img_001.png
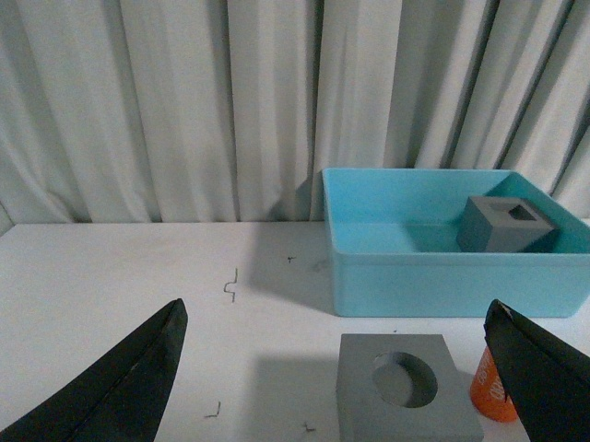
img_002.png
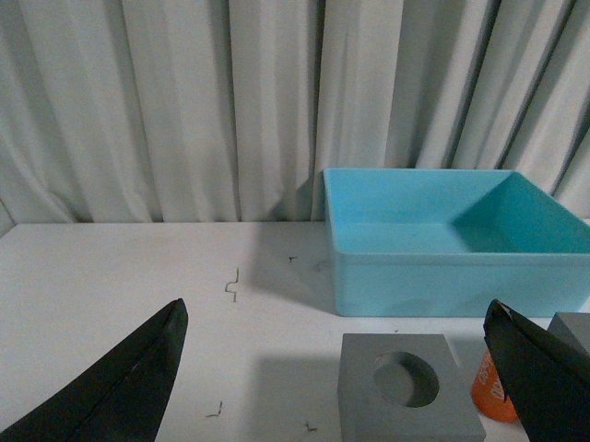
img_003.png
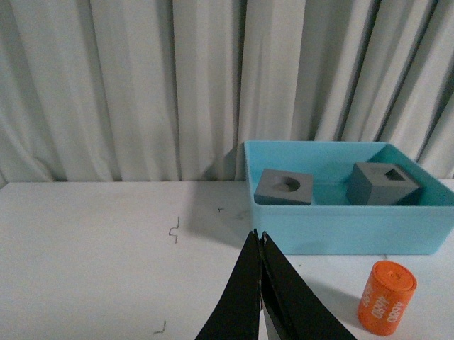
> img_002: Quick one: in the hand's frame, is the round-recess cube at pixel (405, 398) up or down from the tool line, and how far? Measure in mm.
Down 190 millimeters
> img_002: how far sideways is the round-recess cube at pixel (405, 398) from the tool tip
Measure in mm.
Right 78 millimeters
